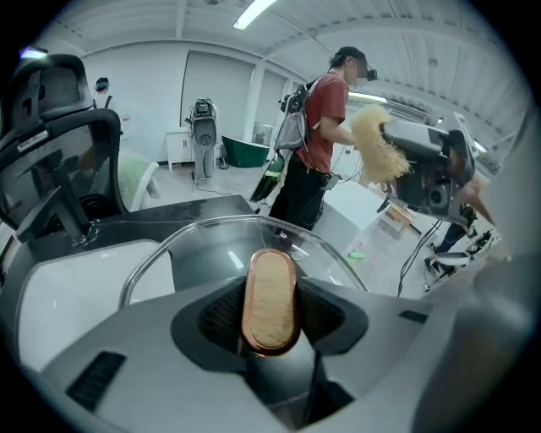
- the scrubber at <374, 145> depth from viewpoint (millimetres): 109
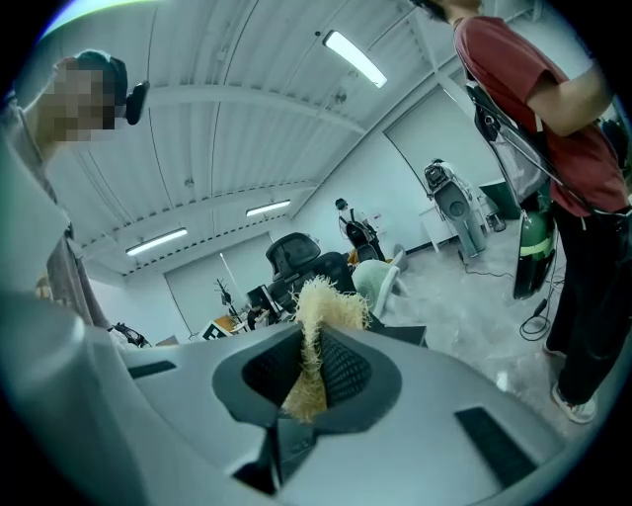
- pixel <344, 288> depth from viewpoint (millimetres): 735
